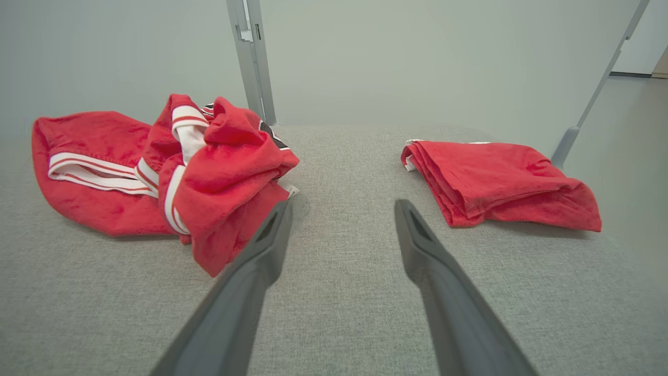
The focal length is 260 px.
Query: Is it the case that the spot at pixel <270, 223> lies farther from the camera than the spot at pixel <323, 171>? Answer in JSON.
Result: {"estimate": false}
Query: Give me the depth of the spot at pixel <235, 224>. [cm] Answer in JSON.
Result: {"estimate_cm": 18.7}
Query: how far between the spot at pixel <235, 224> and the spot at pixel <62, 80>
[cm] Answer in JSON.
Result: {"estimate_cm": 84.4}
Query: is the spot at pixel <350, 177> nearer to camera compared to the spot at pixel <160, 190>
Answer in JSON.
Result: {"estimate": false}
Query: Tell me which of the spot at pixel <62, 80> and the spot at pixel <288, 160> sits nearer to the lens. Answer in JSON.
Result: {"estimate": "spot at pixel <288, 160>"}
